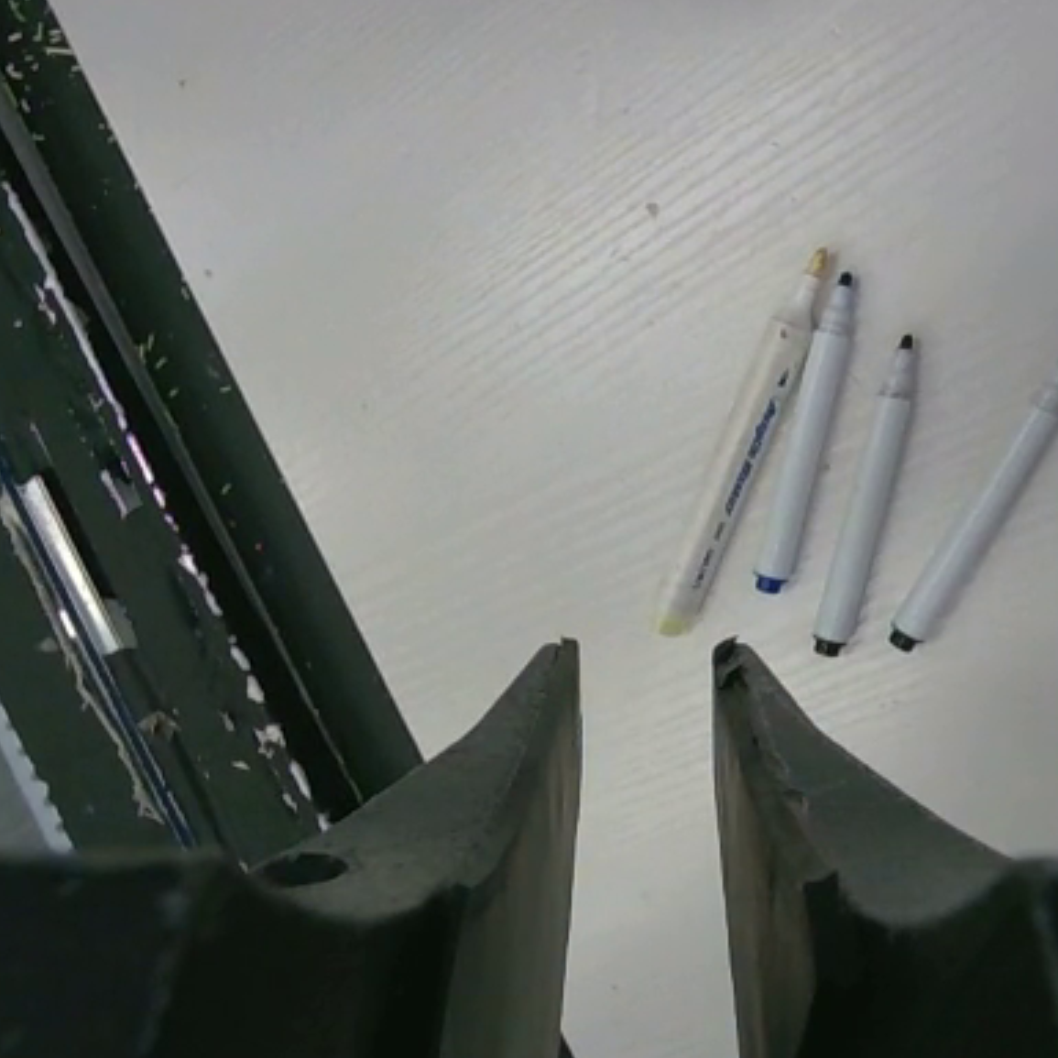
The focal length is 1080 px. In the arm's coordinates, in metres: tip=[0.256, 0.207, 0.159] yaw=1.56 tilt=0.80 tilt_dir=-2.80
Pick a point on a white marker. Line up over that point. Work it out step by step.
White marker: at (954, 559)
Spot straight below the gripper: (835, 522)
Offset right in the image: about 0.032 m
Offset up in the image: about -0.008 m
Image right, in the arm's axes = (cos(yaw), sin(yaw)) = (cos(1.56), sin(1.56)) = (0.011, 1.000)
Image up, in the arm's axes = (-sin(yaw), cos(yaw)) = (-1.000, 0.011)
Move = offset right * image right + offset up * image up = 0.032 * (0.011, 1.000) + (-0.008) * (-1.000, 0.011) = (0.008, 0.032) m
New position = tip + move = (0.256, 0.207) + (0.008, 0.032) = (0.264, 0.239) m
Length of the move = sqrt(0.008^2 + 0.032^2) = 0.033 m
Lined up before the move (within 0.02 m)? 0.033 >= 0.02, so no
